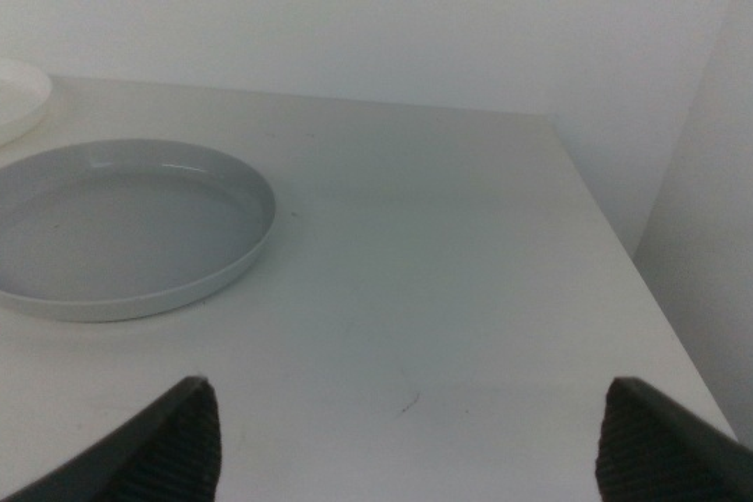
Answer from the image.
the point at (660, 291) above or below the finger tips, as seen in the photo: above
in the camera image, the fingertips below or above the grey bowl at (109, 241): below
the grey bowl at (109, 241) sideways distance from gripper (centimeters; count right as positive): -17.4
